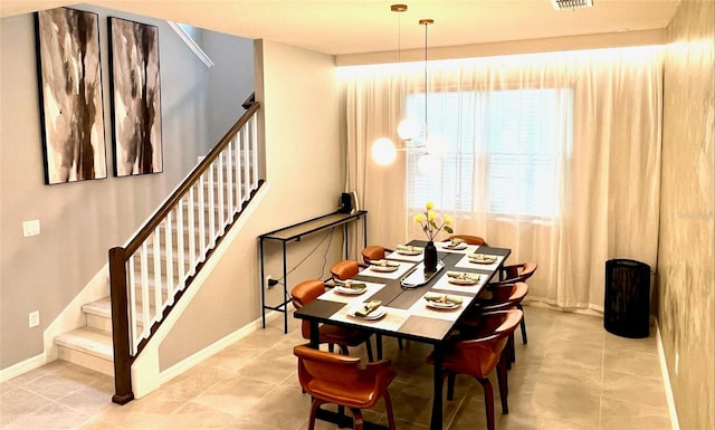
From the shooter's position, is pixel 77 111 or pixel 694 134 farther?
pixel 77 111

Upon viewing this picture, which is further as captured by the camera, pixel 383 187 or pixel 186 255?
pixel 383 187

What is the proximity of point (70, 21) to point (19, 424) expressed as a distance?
3112 millimetres

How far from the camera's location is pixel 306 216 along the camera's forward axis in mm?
6020

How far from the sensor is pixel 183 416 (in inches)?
145

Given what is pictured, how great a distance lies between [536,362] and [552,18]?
9.00 ft

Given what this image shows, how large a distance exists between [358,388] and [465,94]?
380 cm

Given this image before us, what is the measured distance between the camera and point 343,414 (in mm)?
3521

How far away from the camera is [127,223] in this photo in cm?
532

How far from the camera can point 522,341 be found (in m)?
4.90

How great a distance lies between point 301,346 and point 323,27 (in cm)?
277

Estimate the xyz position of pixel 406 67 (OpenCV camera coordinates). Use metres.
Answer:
(0.54, -1.65, 6.23)

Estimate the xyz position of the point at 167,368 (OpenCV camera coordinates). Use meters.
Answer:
(-1.44, 1.16, 4.21)

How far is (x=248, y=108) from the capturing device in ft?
17.4

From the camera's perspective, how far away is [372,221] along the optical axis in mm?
6672

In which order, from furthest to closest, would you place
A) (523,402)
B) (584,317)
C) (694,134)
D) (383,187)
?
(383,187), (584,317), (523,402), (694,134)

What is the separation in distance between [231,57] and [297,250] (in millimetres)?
2450

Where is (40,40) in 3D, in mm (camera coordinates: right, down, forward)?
(-2475, -1362, 4344)

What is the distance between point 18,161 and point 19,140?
0.16 metres

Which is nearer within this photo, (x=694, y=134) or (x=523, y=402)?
(x=694, y=134)

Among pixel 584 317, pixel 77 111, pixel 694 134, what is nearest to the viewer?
pixel 694 134

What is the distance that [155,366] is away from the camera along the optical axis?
4082mm

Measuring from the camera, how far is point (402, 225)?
649 centimetres
